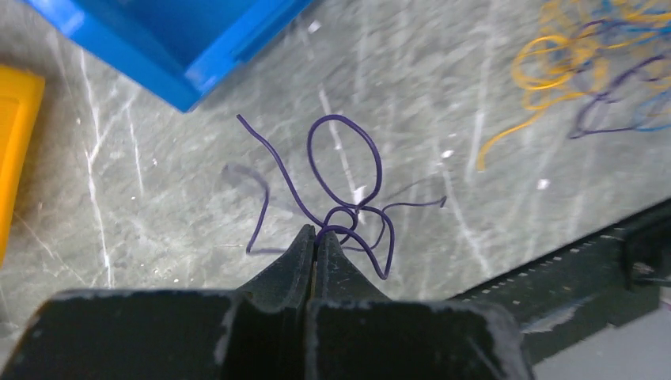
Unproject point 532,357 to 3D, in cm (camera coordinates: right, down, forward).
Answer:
(20.9, 17.4, 35.7)

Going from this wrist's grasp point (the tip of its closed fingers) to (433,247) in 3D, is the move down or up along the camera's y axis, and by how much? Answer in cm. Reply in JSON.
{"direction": "down", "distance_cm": 3.1}

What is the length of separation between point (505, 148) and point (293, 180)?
18.4 centimetres

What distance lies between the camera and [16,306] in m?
0.233

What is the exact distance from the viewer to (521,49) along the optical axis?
0.901ft

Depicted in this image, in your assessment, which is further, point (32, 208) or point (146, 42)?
point (32, 208)

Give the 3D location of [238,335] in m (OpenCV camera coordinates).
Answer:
(-0.011, 0.016, 0.037)

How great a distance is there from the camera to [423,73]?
260 mm

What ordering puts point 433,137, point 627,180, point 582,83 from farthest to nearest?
point 627,180, point 582,83, point 433,137

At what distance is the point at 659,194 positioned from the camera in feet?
1.151

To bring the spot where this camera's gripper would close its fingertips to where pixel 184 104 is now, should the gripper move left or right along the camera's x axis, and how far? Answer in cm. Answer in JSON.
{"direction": "left", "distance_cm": 7.0}

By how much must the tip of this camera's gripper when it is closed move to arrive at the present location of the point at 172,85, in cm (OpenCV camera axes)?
(-7.0, -6.7, 1.0)

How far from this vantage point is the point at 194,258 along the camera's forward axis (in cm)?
25.4

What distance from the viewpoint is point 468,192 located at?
296 millimetres

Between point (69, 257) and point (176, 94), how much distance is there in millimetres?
157

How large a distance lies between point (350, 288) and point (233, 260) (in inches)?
7.88

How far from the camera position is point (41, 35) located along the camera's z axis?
20.0 centimetres

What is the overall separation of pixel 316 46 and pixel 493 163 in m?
0.178

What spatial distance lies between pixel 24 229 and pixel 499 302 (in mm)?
393

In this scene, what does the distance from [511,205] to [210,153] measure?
0.261 metres

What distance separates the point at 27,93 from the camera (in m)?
0.178

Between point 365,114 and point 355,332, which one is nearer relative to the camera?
point 355,332

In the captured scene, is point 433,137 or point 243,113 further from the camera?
point 433,137

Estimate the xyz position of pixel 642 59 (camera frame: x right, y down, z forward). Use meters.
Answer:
(0.277, -0.119, 0.304)

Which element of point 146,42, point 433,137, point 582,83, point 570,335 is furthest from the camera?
point 570,335

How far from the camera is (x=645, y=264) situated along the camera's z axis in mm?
358

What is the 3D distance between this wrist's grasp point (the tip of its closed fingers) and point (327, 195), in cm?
11.8
